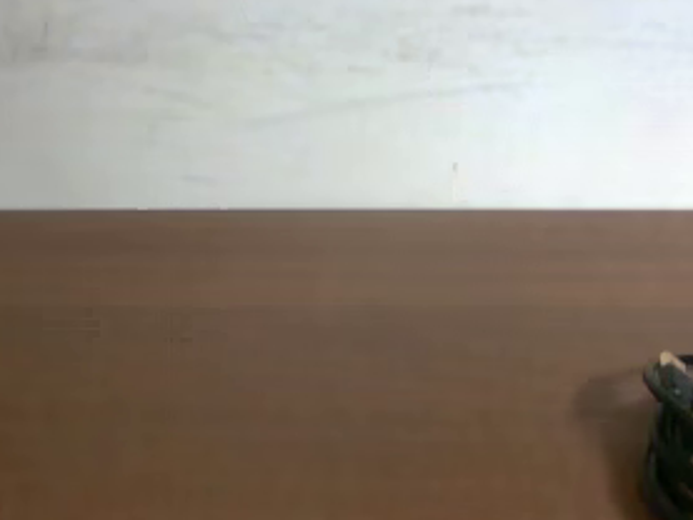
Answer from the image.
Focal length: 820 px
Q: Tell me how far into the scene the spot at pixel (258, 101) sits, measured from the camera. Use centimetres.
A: 59.2 centimetres
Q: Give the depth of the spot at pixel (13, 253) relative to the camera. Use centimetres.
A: 53.8 centimetres
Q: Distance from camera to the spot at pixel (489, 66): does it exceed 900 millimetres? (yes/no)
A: no
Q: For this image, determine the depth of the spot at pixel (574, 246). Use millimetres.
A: 590 millimetres
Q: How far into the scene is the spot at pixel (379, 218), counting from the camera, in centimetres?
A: 61.7 centimetres
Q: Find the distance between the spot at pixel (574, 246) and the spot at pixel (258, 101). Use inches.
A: 9.6 inches
